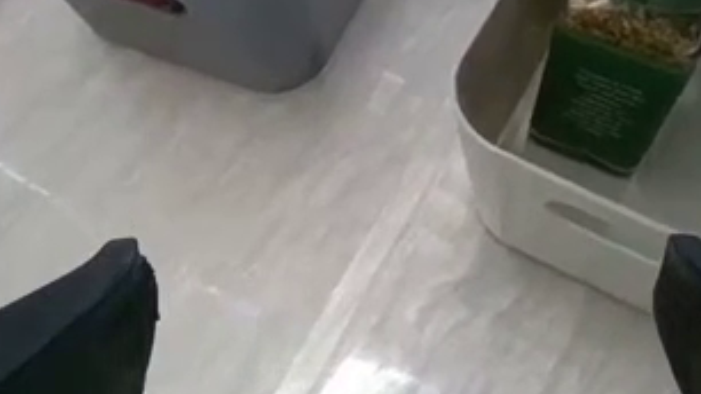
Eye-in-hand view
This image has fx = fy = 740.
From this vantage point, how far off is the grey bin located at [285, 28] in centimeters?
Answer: ~27.4 centimetres
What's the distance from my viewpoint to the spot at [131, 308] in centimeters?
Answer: ~9.4 centimetres
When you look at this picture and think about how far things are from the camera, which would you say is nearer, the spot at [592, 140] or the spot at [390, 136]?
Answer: The spot at [592, 140]
